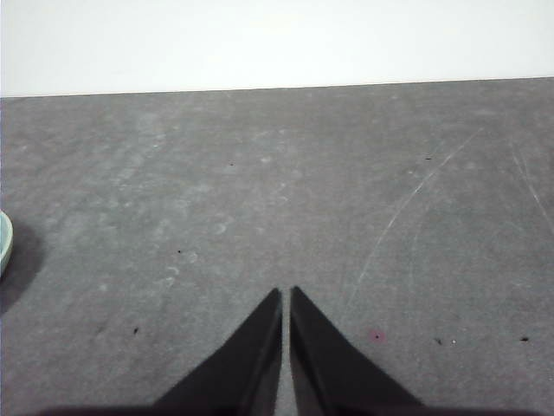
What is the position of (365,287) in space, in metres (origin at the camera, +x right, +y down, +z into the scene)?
(0.059, 0.058, 0.282)

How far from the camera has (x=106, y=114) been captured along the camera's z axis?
617 millimetres

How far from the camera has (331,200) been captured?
1.250 feet

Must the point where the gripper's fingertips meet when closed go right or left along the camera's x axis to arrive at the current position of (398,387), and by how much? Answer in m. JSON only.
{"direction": "right", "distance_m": 0.020}

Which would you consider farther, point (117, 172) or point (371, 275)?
point (117, 172)

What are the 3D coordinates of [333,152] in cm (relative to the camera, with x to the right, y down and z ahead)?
(6.0, -6.5, 46.8)

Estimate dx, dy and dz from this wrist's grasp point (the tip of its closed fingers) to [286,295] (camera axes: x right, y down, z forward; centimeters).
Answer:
(0.1, 3.4, 15.6)

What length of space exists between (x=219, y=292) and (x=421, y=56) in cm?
55.9

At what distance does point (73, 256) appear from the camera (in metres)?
0.326

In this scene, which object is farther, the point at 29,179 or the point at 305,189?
the point at 29,179

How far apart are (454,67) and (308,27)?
0.255 metres

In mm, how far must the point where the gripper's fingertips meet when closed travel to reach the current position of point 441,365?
151

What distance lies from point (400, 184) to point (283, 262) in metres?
0.165

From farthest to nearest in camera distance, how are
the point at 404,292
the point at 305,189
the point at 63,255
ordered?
the point at 305,189
the point at 63,255
the point at 404,292

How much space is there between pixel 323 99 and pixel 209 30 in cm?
21.8

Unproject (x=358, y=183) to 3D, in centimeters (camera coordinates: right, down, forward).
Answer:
(7.8, -2.5, 40.6)

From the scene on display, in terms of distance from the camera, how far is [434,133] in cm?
50.0

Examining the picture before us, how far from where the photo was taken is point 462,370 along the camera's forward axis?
0.224m

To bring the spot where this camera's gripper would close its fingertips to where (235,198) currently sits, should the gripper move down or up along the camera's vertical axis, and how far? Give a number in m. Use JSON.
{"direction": "up", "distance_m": 0.038}

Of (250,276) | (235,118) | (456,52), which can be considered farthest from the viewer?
(456,52)

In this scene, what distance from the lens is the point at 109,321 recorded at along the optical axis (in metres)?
0.265

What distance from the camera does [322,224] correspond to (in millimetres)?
348

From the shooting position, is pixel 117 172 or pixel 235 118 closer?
pixel 117 172

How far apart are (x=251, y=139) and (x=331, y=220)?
210 mm

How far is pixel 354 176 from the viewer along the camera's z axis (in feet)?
1.374

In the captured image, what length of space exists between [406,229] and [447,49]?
17.68 inches

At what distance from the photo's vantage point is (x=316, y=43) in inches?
25.57
